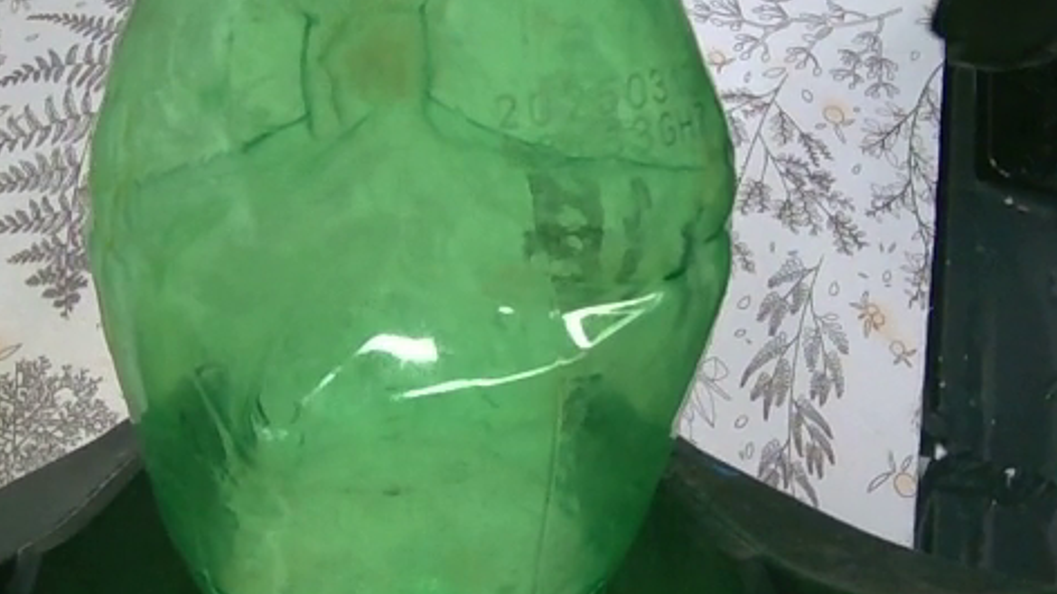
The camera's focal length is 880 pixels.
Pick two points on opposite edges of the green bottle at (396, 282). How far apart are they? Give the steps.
Real size: about 5.7 cm
Opposite edges: (97, 282), (724, 282)
Size in pixels = 724 - 97 = 627 px
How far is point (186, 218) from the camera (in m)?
0.068
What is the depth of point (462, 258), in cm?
6.7
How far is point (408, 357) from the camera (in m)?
0.067
